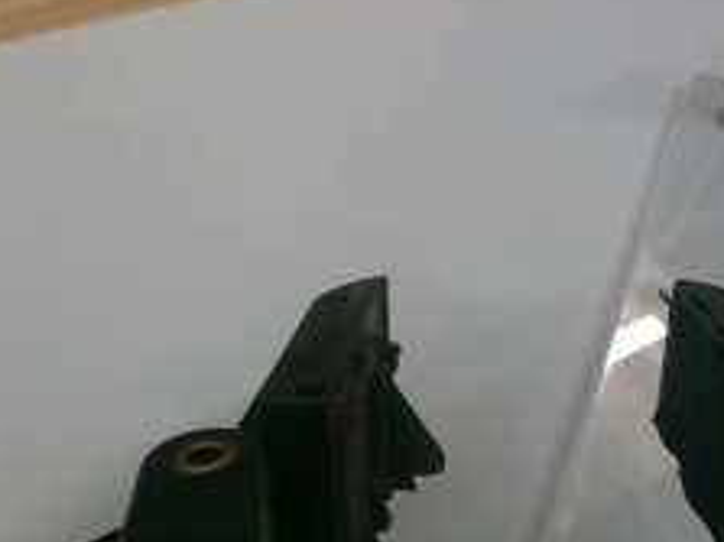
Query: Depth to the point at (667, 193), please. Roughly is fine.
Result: Around 20 centimeters
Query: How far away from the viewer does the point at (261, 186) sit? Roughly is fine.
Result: Around 20 centimeters
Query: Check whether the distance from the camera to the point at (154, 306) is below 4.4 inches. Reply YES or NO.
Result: NO
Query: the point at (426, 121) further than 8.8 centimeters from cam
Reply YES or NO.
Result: YES
